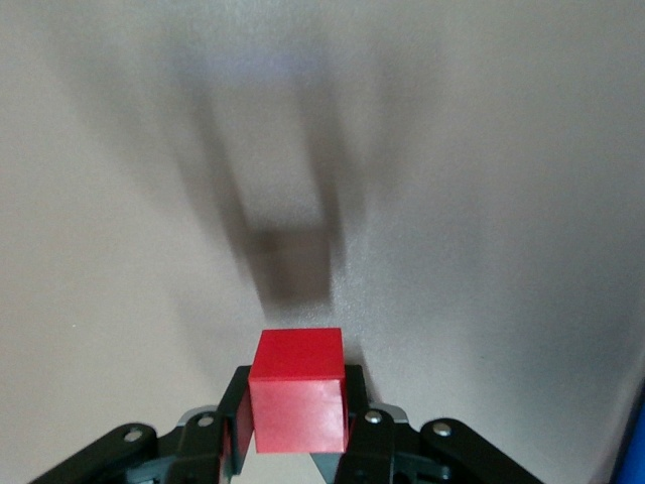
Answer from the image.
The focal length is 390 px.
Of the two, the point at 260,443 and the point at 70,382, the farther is the point at 70,382.
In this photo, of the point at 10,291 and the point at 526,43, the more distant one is the point at 10,291.
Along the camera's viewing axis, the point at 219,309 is 19cm out.
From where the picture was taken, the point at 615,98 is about 16cm away.
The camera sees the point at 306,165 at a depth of 16cm.
